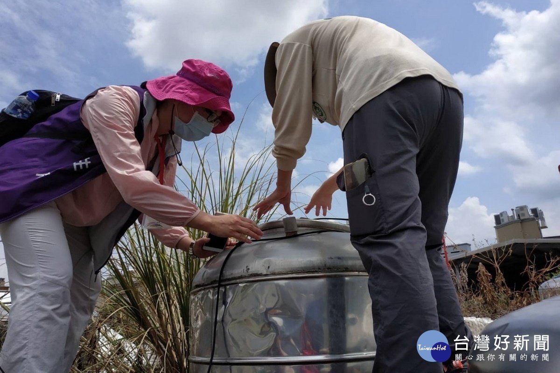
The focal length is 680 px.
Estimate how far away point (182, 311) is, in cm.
307.1
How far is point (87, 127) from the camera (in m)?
2.258
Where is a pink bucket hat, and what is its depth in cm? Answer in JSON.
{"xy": [198, 89], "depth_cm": 243.6}
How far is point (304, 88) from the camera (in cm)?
211.7
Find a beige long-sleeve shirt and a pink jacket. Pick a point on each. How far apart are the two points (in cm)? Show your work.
Beige long-sleeve shirt: pixel (338, 76), depth ≈ 207.3 cm
Pink jacket: pixel (126, 169), depth ≈ 216.3 cm
Offset across the image ≈ 72.4 cm
Depth offset = 216.3 - 207.3 = 9.0 cm
Distance = √(offset across the image² + depth offset²) = √(72.4² + 9.0²) = 73.0 cm
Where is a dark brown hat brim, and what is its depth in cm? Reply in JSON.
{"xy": [270, 73], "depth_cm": 240.9}
